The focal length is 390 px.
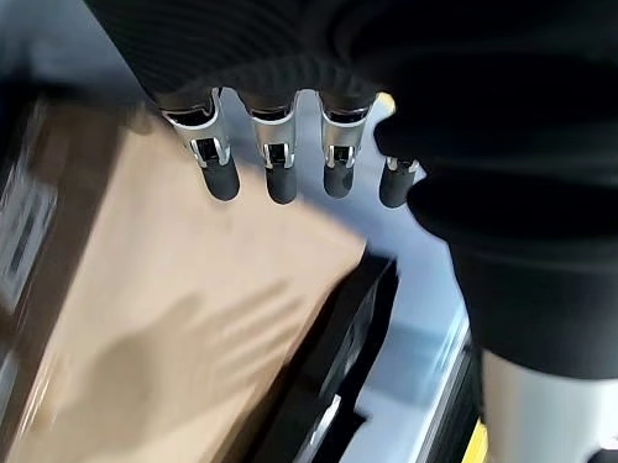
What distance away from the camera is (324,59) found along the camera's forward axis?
7.3 cm

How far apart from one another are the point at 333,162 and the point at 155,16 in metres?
0.106

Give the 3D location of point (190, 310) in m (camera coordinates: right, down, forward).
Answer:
(-0.075, 0.050, 0.240)

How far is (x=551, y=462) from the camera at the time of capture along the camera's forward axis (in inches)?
2.50

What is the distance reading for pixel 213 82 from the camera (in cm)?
9.3

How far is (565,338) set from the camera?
0.187ft

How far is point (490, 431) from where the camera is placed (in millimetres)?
73

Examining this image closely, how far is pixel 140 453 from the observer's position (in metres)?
0.234

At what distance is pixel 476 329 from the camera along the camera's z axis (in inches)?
2.69

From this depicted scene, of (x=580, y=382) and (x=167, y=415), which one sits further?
(x=167, y=415)

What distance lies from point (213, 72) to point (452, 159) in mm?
56

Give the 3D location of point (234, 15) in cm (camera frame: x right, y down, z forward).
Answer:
(-1.3, -3.6, 7.0)

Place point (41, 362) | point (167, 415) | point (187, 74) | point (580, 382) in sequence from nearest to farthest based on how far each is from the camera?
point (580, 382) < point (187, 74) < point (41, 362) < point (167, 415)

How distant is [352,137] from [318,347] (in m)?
0.216

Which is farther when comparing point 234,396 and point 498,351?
point 234,396

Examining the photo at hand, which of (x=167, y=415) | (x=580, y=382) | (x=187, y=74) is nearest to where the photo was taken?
(x=580, y=382)

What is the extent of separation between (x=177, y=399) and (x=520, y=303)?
0.805 ft

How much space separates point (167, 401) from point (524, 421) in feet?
0.765

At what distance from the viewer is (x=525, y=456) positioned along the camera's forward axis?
66 mm

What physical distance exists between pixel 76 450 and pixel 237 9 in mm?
235

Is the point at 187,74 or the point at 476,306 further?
the point at 187,74

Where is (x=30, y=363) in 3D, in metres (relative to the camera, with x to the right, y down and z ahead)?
(-0.135, 0.064, 0.181)

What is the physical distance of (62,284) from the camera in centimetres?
18.3
